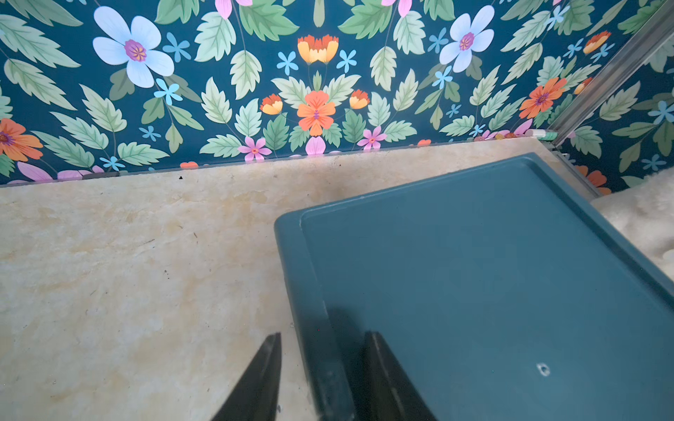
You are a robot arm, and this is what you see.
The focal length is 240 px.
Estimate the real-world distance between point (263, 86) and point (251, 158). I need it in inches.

5.2 inches

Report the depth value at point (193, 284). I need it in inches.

12.3 inches

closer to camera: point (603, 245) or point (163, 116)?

point (603, 245)

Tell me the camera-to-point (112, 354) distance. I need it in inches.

10.5 inches

